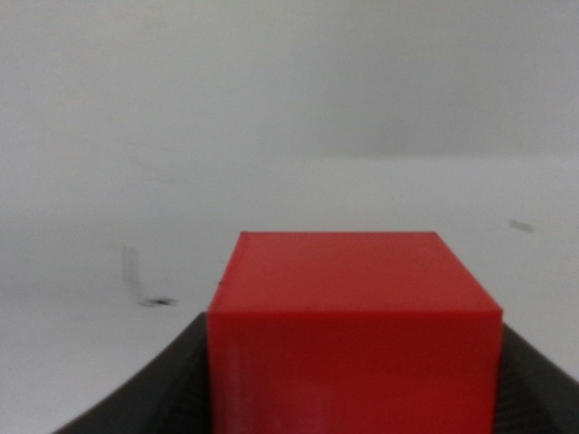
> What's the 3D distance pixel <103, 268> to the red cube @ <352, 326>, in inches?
5.9 inches.
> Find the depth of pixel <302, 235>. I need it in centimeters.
15.8 centimeters.
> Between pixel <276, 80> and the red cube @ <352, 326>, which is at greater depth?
Pixel <276, 80>.
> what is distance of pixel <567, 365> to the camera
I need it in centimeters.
22.1 centimeters.
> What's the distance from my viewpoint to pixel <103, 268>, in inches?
8.6 inches.
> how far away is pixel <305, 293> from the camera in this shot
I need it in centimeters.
10.6 centimeters.
